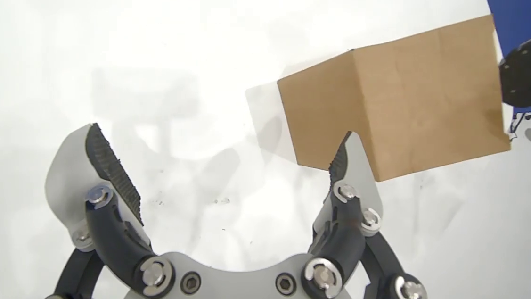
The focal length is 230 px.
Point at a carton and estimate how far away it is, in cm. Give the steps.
Position in the image: (395, 112)
Edge pixels: (382, 43), (413, 172)
Size in pixels = sqrt((413 - 382)**2 + (172 - 43)**2) = 133 px
Physical size ~ 7.9 cm
Distance from the camera = focal length * physical size / size in pixels = 230 * 7.9 / 133 = 13.7 cm
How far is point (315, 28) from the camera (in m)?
0.221
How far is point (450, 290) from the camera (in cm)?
31.2
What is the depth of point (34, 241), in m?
0.131
